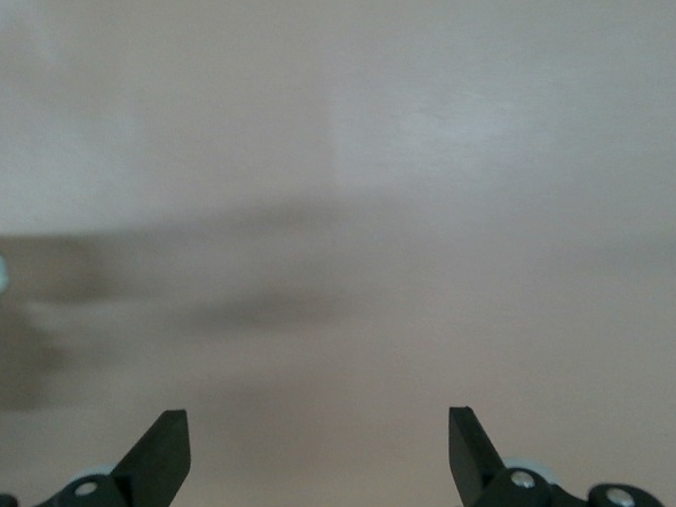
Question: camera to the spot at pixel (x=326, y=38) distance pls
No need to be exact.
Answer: roughly 43 cm

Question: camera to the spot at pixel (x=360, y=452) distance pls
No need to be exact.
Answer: roughly 52 cm

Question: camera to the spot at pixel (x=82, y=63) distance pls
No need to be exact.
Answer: roughly 45 cm

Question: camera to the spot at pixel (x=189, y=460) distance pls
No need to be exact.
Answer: roughly 15 cm

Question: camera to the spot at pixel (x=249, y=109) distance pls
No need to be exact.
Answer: roughly 45 cm

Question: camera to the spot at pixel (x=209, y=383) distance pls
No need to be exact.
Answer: roughly 51 cm

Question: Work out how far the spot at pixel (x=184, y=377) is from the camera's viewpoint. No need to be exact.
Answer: roughly 51 cm

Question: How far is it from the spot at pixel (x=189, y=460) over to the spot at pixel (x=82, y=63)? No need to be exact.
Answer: roughly 45 cm

